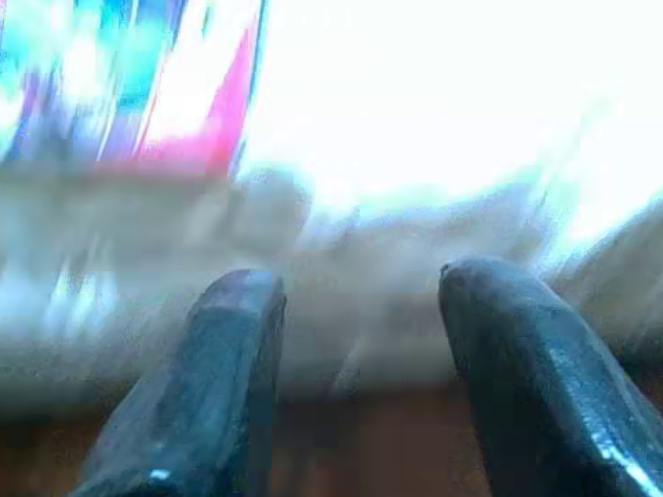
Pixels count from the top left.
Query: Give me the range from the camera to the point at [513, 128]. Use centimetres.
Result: 31.0
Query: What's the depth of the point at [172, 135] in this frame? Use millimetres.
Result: 292
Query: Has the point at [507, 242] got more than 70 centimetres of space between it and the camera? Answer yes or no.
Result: no
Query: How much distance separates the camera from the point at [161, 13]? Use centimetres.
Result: 31.5
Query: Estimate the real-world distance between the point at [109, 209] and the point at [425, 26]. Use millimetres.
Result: 206
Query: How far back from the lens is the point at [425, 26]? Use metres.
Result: 0.328
